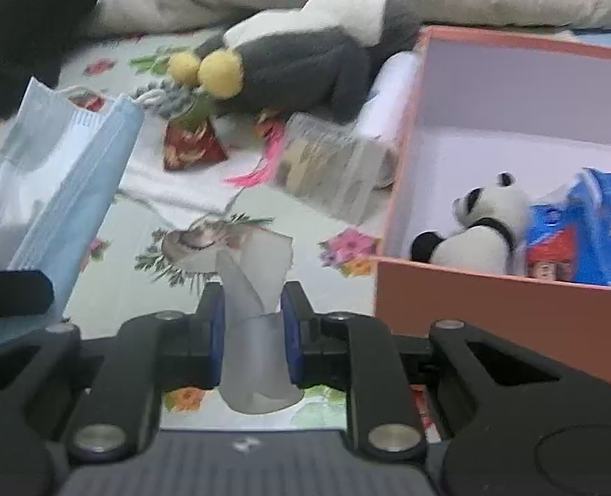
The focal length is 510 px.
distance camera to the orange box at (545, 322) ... 24.8 centimeters
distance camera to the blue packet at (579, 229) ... 36.2 centimeters
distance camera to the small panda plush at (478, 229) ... 35.7 centimeters
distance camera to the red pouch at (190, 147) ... 50.7 centimeters
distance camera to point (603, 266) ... 31.2 centimeters
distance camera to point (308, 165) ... 47.4 centimeters
